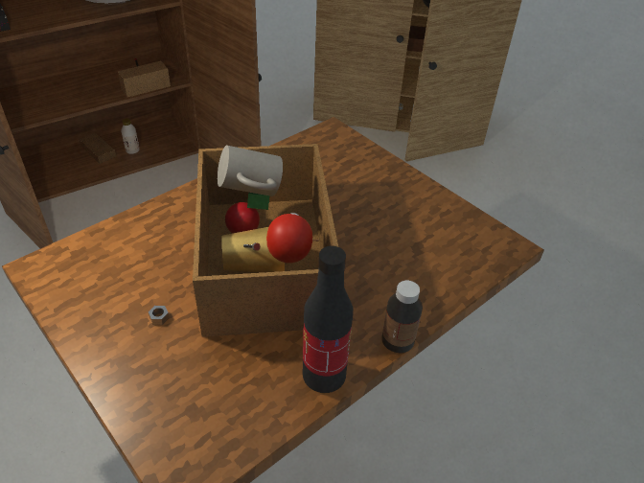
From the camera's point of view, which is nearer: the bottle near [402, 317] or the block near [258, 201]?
The bottle.
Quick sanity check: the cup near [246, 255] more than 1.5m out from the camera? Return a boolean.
False
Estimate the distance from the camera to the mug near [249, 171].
0.915m.
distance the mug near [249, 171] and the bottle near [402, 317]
0.324m.
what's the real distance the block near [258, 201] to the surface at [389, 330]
0.307m.
